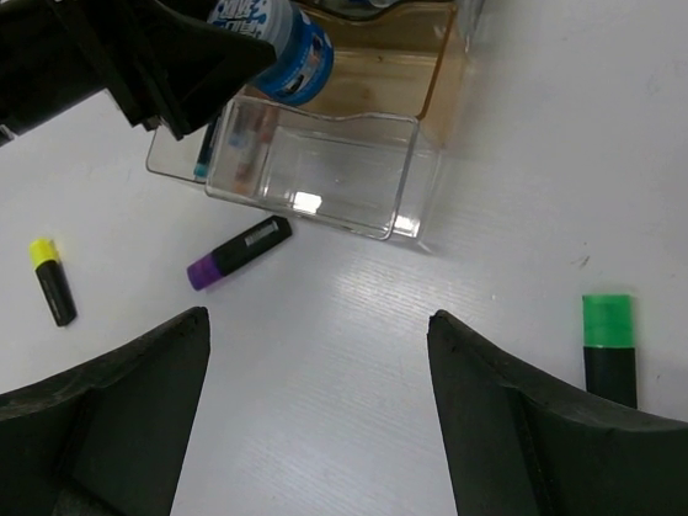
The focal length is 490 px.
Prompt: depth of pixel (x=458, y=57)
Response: 33.6 centimeters

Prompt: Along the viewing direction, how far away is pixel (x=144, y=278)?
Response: 47.5 centimeters

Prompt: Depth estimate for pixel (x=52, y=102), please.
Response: 25.1 centimeters

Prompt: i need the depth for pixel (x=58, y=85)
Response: 24.6 centimeters

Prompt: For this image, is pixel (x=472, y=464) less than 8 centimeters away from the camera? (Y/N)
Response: N

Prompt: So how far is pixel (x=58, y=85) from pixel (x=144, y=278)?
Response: 25.9 centimeters

